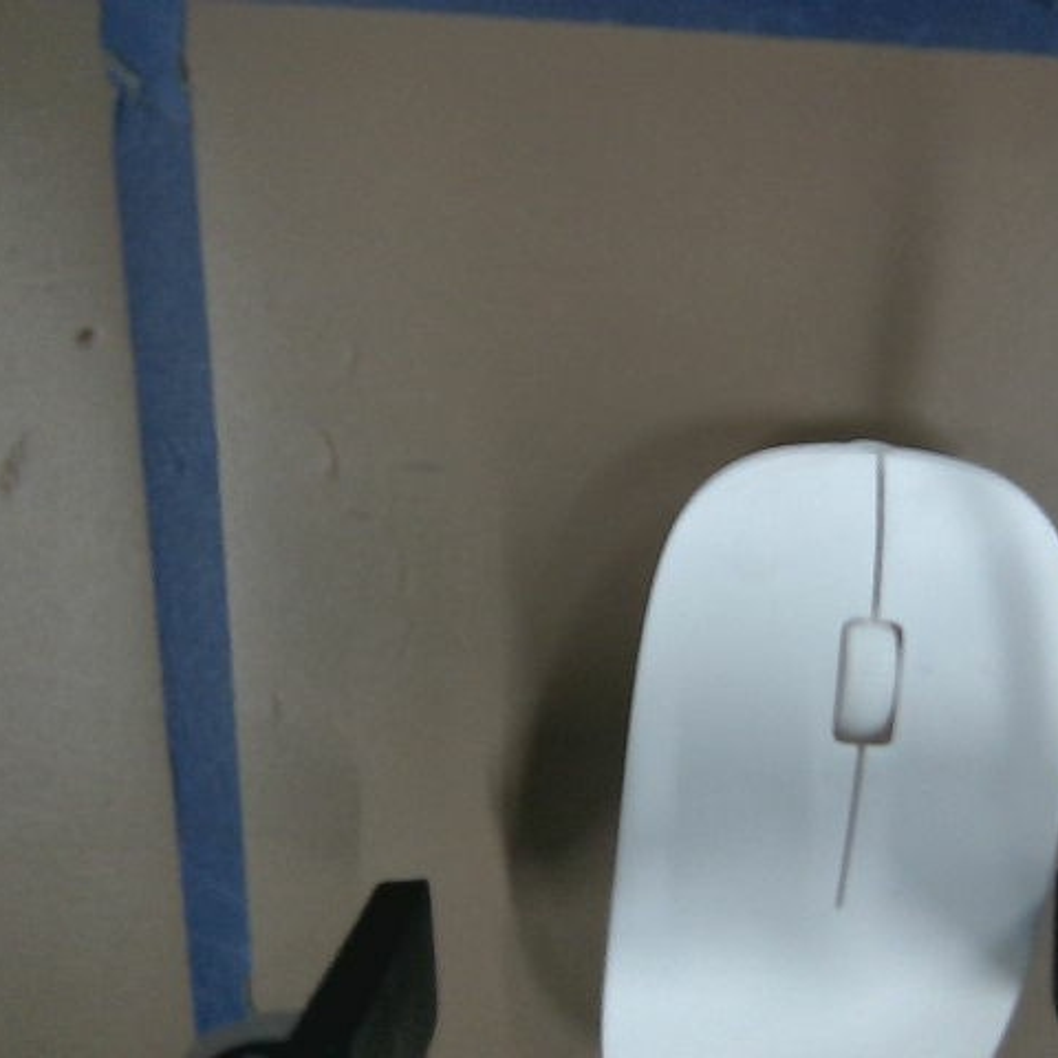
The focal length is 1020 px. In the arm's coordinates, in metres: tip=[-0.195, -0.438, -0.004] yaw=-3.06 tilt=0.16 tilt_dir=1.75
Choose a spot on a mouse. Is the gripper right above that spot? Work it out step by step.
Mouse: pixel (856, 730)
Spot straight below the gripper: (739, 905)
Gap right in the picture ~ 0.012 m
Gap up in the picture ~ 0.041 m
Picture right, in the arm's axes = (cos(yaw), sin(yaw)) = (cos(-3.06), sin(-3.06)) = (-0.997, -0.082)
Picture up, in the arm's axes = (-sin(yaw), cos(yaw)) = (0.082, -0.997)
Move = gap right * picture right + gap up * picture up = 0.012 * (-0.997, -0.082) + 0.041 * (0.082, -0.997) = (-0.009, -0.042) m
New position = tip + move = (-0.195, -0.438) + (-0.009, -0.042) = (-0.204, -0.480) m
Distance to move = sqrt((-0.009)**2 + (-0.042)**2) = 0.043 m
Lined up (within 0.02 m)? 0.043 >= 0.02, so no
